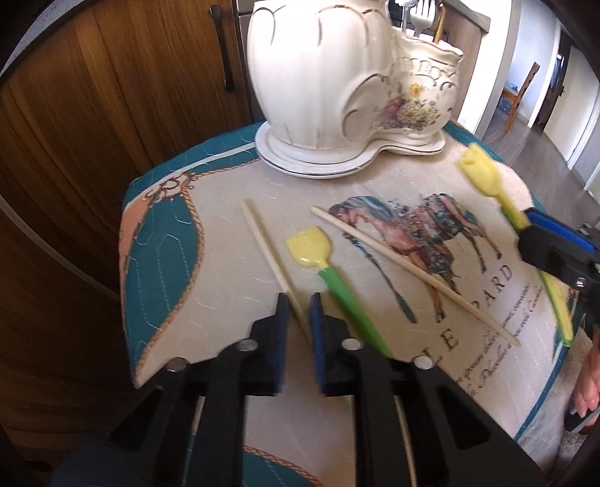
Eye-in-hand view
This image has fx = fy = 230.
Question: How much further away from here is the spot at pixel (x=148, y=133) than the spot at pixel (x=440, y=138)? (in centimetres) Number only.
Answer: 9.1

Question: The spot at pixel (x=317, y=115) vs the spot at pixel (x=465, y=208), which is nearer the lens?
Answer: spot at pixel (x=317, y=115)

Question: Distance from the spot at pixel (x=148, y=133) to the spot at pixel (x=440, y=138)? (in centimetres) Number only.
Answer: 38.1

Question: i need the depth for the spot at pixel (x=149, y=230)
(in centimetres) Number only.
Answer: 15.1

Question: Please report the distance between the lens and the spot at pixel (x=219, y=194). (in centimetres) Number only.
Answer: 16.7

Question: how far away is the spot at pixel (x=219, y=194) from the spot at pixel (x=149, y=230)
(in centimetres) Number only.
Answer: 6.3

